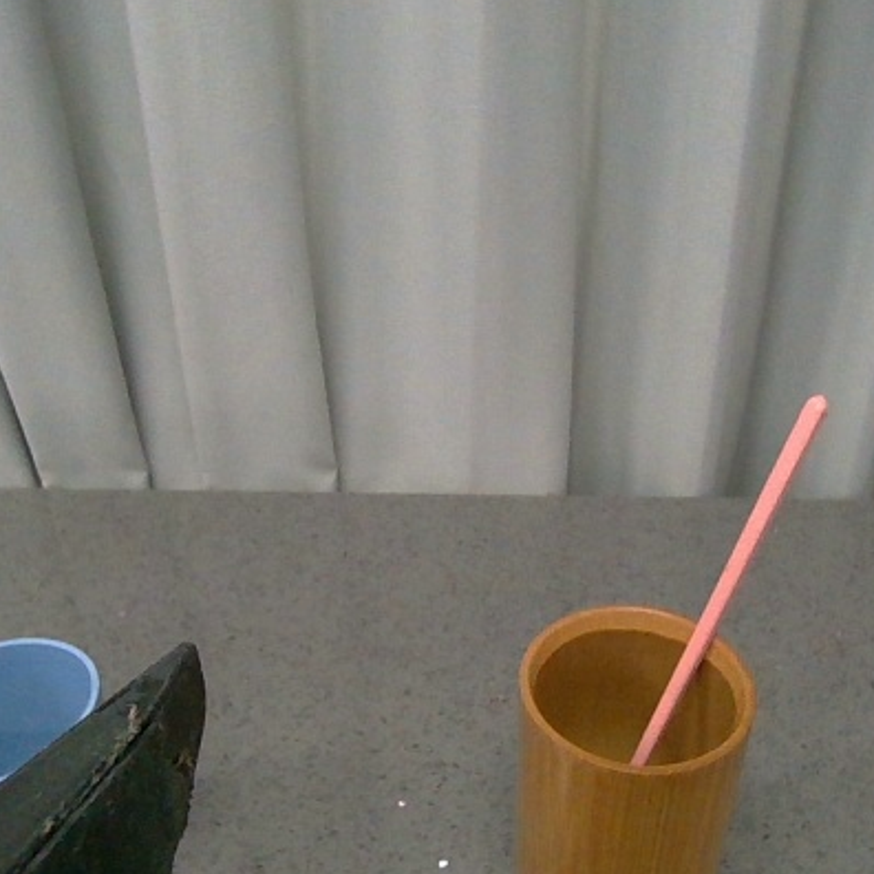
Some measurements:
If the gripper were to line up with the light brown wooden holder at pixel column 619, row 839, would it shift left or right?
right
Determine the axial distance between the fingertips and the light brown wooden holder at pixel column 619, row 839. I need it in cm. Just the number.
11.7
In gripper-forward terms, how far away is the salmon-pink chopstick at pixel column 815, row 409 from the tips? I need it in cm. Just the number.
19.6
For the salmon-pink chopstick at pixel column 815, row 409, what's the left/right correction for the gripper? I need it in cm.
10.8 right
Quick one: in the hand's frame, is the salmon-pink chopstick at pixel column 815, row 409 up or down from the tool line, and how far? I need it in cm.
6.3 down
